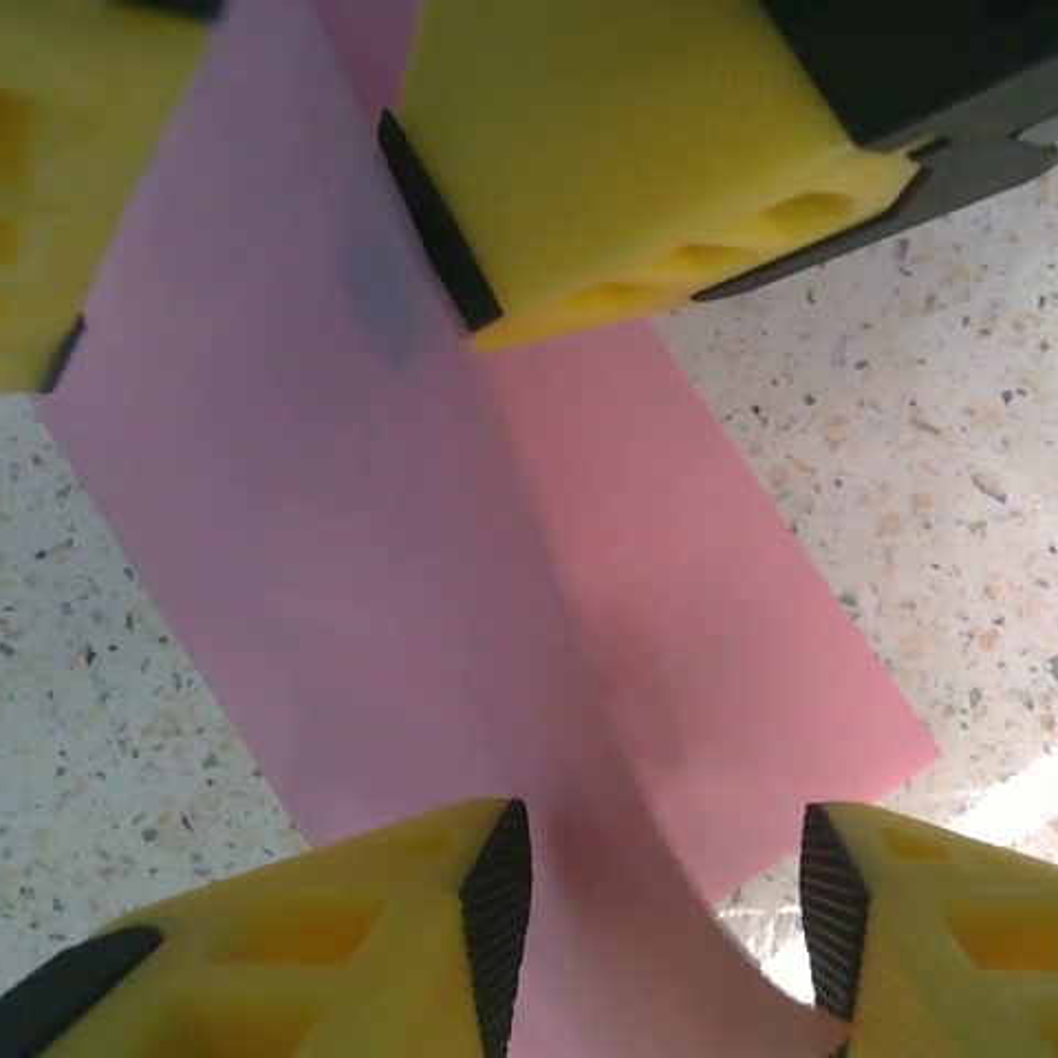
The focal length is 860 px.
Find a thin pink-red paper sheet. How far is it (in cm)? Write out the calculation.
Location: (448, 578)
Edges: (238, 725), (703, 409)
Size in pixels = √((703 − 238)² + (725 − 409)²) = 562 px
Physical size ≈ 9.3 cm
Depth = focal length × physical size / size in pixels = 860 × 9.3 / 562 = 14.2 cm
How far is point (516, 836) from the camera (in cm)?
8.6
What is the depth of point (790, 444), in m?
0.137
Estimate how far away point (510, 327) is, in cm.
8.9
